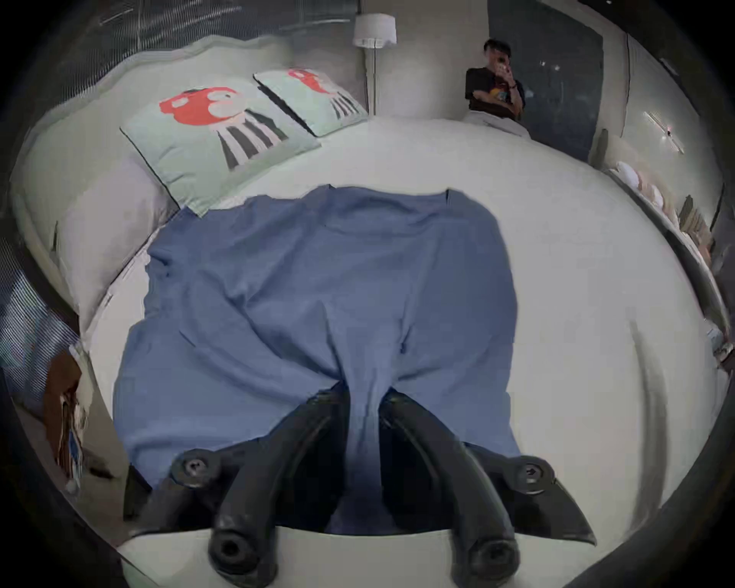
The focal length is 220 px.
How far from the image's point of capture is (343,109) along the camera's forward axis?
0.650 m

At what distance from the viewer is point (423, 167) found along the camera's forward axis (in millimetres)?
356

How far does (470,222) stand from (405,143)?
16.05 inches

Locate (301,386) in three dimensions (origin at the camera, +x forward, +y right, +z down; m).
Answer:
(0.129, -0.043, 0.060)

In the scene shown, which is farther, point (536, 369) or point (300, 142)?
point (300, 142)

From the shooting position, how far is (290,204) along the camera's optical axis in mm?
255

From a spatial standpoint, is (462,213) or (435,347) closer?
(435,347)

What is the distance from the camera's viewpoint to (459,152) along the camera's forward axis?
43.2 centimetres

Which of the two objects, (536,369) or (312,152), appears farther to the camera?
(312,152)

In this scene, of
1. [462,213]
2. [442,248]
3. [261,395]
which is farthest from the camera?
[462,213]

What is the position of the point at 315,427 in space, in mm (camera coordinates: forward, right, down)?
(67, -19, 48)

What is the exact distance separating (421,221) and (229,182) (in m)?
0.372

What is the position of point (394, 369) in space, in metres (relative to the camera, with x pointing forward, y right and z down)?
(0.131, 0.017, 0.048)

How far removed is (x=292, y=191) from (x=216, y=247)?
0.162m

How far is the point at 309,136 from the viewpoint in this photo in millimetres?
477

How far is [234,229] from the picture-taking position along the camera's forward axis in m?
0.246

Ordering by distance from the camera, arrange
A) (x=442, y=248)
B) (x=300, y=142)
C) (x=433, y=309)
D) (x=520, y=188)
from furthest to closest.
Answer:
(x=300, y=142) > (x=520, y=188) > (x=442, y=248) > (x=433, y=309)

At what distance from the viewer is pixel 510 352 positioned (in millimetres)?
134

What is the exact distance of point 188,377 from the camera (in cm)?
12.8

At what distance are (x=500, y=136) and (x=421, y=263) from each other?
3.116 ft

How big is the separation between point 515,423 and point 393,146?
1.900 feet

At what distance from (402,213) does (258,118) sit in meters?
0.446

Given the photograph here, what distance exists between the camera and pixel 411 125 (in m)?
0.694
